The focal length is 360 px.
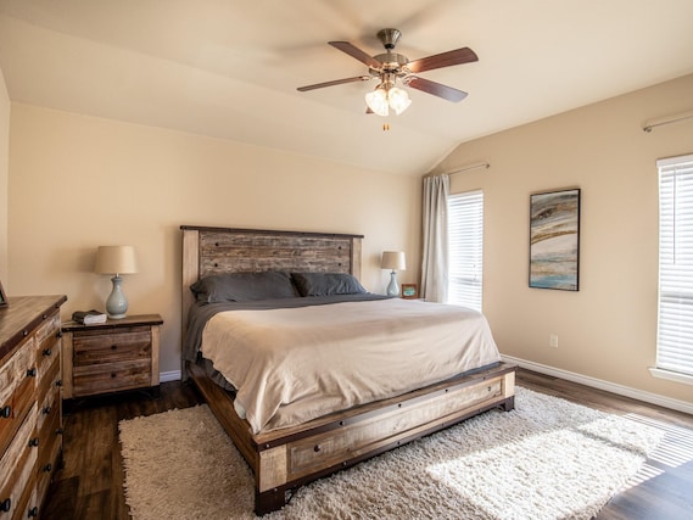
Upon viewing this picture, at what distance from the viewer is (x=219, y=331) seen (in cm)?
254

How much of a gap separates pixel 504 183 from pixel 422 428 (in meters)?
3.11

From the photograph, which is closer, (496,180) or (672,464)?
(672,464)

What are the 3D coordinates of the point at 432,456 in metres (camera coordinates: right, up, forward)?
(0.54, -1.22, 2.22)

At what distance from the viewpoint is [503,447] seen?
7.57ft

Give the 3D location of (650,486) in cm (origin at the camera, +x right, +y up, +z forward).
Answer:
(168, -125, 191)

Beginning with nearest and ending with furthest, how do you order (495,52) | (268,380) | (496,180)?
(268,380) < (495,52) < (496,180)

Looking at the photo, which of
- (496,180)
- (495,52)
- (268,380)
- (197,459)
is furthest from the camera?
(496,180)

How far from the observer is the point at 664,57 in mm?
2655

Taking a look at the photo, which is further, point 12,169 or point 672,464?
point 12,169

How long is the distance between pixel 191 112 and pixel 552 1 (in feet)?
10.0

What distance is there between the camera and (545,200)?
12.5ft

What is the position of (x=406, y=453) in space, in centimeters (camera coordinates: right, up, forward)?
(38, -121, 224)

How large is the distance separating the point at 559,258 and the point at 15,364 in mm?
4148

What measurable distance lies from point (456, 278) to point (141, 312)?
12.2ft

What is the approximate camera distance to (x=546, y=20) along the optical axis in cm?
230

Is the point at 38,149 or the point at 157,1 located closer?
the point at 157,1

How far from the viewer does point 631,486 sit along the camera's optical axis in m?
1.92

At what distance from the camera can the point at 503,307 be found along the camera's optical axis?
426cm

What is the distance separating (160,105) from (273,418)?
301cm

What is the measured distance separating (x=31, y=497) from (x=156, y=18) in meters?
2.69

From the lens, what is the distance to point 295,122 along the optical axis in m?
3.91

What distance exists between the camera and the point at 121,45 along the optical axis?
2774 mm
